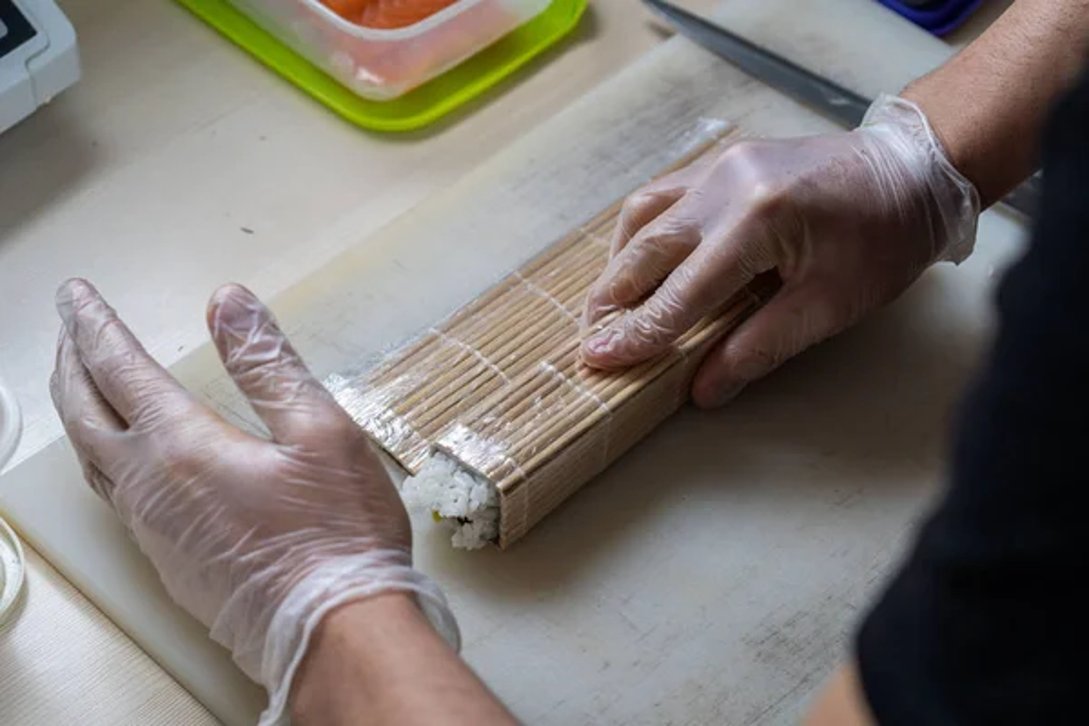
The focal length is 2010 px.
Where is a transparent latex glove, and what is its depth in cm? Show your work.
Location: (788, 231)
Opposite edges: (588, 325), (955, 169)
Size in pixels = sqrt((955 - 588)**2 + (325 - 169)**2) = 399 px
True size ~ 17.0 cm
Distance = focal length * true size / size in pixels = 2010 * 17.0 / 399 = 85.6 cm
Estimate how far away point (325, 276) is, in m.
0.900
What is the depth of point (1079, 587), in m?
0.505
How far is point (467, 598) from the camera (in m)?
0.810
